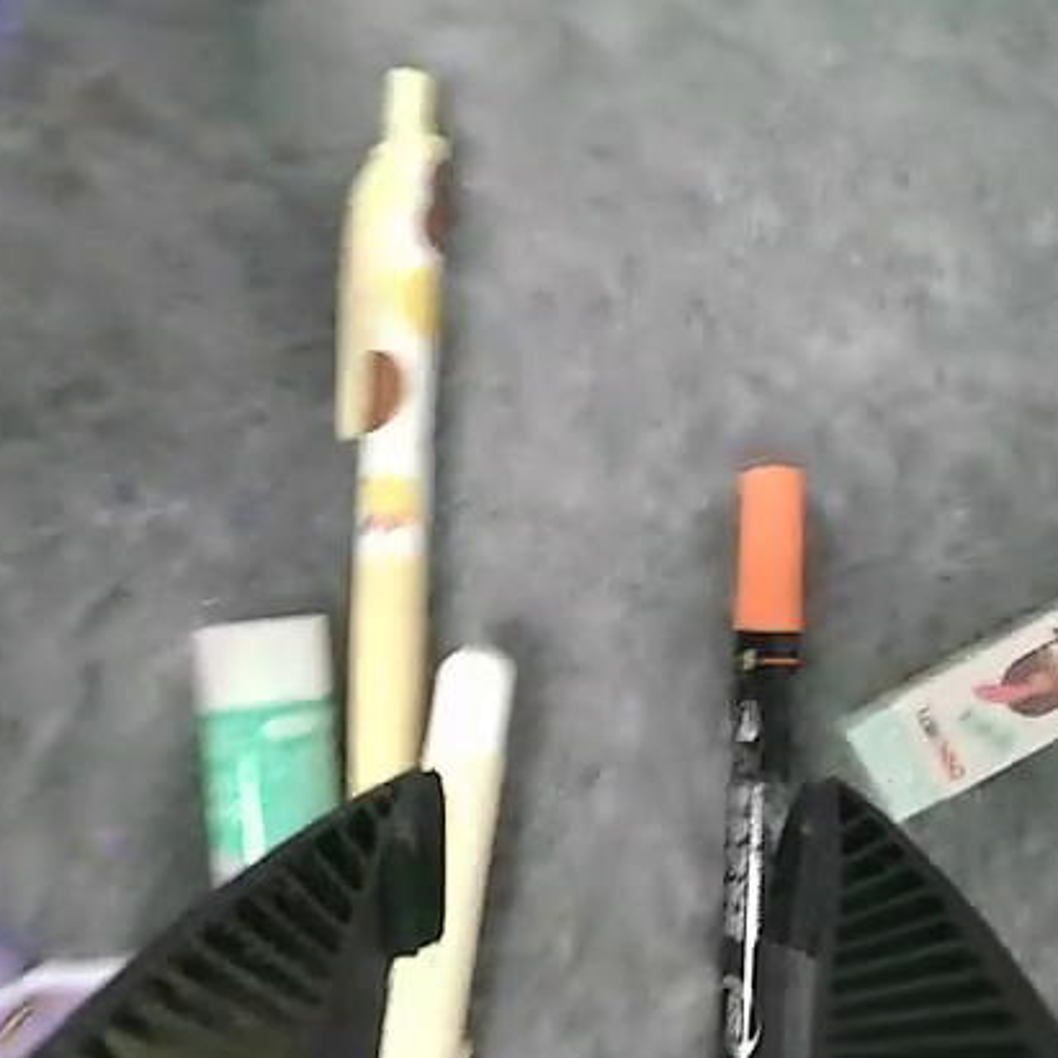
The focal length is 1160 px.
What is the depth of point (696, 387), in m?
0.194
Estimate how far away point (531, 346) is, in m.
0.196
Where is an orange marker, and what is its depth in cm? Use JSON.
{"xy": [755, 747], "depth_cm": 18.4}
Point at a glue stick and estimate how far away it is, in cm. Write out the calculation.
Pixel: (266, 747)
Endpoints: (198, 753), (334, 742)
Size in pixels = √((334 − 198)² + (753 − 742)²) = 136 px
Actual size ≈ 2.1 cm
Depth = focal length × actual size / size in pixels = 1160 × 2.1 / 136 = 17.9 cm
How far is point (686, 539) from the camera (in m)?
0.193
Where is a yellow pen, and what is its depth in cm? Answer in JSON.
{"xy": [384, 387], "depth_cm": 18.8}
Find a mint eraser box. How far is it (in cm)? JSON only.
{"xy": [1046, 675], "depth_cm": 17.3}
